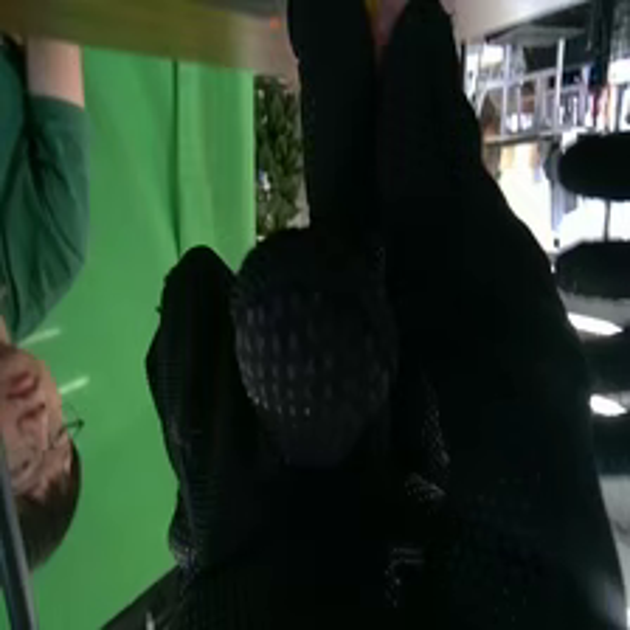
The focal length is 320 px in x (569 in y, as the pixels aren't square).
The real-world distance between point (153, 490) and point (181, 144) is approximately 0.760 m.
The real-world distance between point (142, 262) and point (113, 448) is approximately 0.381 m.
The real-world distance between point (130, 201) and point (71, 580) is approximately 0.774 m.
